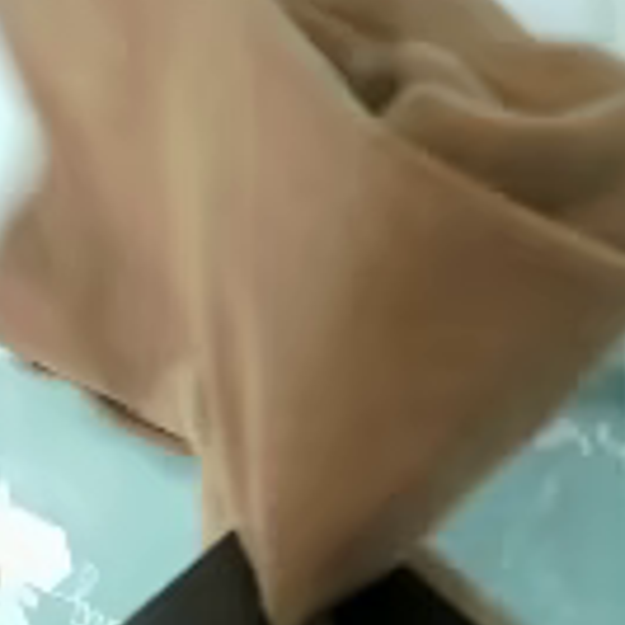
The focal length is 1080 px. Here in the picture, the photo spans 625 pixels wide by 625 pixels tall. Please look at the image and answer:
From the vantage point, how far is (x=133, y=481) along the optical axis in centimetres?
44.4

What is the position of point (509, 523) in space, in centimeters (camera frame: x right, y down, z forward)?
(5.4, 5.8, 29.4)

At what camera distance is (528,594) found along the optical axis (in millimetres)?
293

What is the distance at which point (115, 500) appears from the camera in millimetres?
458

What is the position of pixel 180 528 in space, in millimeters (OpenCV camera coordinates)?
(-52, 86, 423)

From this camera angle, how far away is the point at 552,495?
282 millimetres

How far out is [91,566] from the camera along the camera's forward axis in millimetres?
483

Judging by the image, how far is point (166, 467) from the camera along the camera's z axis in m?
0.424

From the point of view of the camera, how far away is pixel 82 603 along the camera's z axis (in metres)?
0.494

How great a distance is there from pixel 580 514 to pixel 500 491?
0.025 m

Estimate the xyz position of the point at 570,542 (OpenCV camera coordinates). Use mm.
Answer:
(67, 60, 280)

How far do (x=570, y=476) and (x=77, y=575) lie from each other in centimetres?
29.1

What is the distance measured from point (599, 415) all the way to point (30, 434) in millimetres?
318

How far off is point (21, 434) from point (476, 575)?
0.923ft

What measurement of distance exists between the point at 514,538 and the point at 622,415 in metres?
0.052

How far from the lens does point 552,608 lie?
0.288 meters

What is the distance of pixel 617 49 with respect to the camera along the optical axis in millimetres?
239
